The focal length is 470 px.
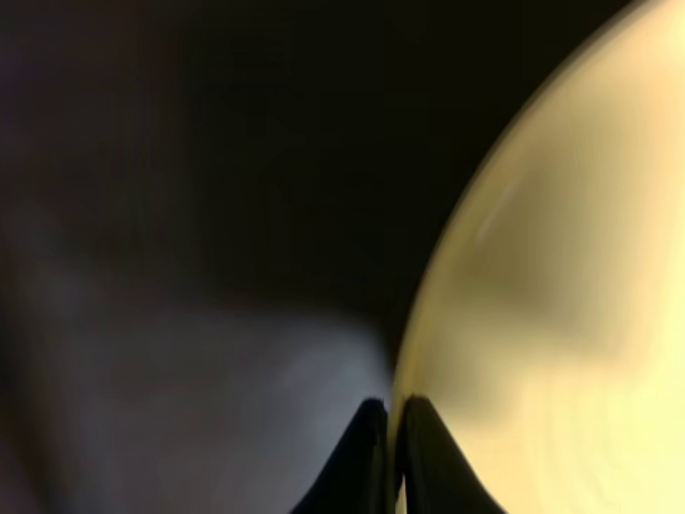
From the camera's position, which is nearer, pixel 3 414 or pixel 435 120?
pixel 435 120

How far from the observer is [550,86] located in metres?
0.100

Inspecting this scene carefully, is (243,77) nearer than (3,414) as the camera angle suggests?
Yes

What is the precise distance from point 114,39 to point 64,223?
4.1cm

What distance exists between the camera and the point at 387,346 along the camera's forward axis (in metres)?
0.114

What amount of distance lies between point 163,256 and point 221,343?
0.97 inches

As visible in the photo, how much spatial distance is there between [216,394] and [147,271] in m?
0.034

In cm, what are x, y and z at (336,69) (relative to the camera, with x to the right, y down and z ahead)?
(-0.1, -4.0, 9.9)

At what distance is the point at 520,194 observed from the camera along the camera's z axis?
0.105 metres

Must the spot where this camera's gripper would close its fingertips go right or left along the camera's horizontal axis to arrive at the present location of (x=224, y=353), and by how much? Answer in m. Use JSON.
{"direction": "left", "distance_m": 0.037}

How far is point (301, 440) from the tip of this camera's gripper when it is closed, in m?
0.034

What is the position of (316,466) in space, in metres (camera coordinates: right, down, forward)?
(-0.007, 0.055, 0.122)

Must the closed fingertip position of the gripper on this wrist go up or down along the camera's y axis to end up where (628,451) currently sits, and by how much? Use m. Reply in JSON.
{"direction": "down", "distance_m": 0.020}

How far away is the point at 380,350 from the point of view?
0.114m

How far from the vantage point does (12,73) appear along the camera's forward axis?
0.335ft

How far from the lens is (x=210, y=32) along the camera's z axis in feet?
0.323

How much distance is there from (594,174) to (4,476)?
0.543 feet

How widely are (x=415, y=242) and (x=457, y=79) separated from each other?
0.037 meters

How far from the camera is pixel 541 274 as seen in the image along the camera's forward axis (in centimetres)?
10.9

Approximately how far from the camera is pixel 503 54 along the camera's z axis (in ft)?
0.318

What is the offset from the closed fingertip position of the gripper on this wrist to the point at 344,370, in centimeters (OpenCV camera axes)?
(-0.8, -0.6, 2.1)

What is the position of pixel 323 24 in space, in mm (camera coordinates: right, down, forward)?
(-4, -48, 97)

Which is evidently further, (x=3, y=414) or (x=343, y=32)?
(x=3, y=414)

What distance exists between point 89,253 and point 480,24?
10.0 cm

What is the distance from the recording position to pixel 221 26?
3.86 inches
